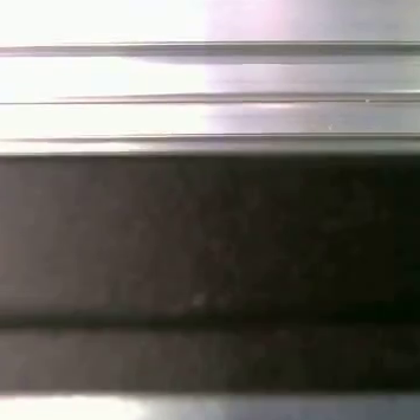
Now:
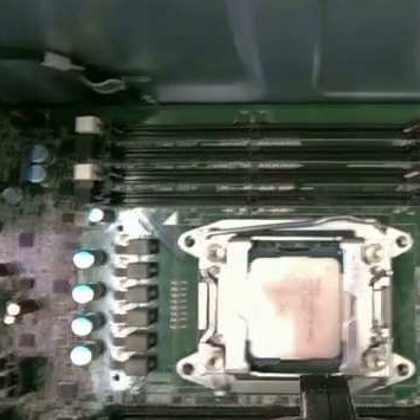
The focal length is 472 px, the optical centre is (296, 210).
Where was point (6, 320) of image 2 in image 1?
out of view
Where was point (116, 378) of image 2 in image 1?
out of view
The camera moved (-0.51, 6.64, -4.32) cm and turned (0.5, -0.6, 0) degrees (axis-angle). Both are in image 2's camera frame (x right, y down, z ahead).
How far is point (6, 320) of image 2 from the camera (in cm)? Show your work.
Same point in image 1: out of view, so can't triangulate
Estimated depth: about 20.6 cm
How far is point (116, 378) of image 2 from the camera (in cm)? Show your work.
Same point in image 1: out of view, so can't triangulate
Estimated depth: about 20.6 cm
